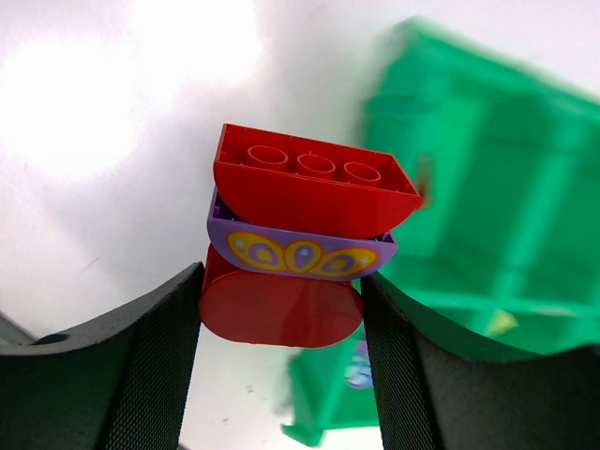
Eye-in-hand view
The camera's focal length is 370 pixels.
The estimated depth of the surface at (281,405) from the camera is 376 millimeters.
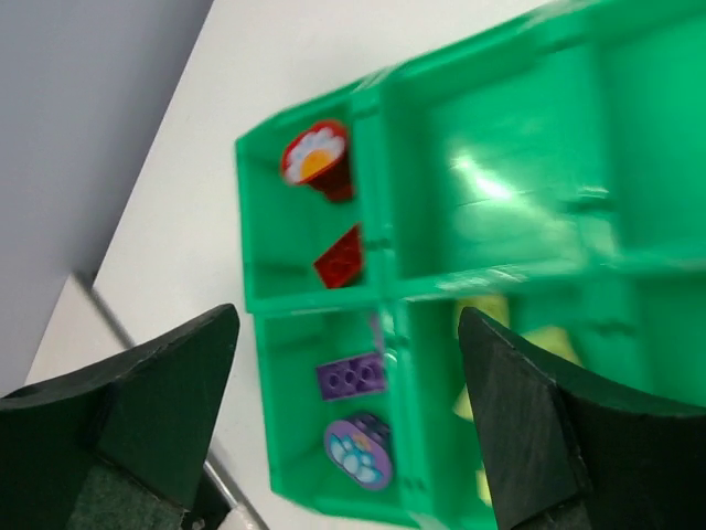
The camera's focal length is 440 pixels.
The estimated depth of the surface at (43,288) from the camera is 591 millimeters.
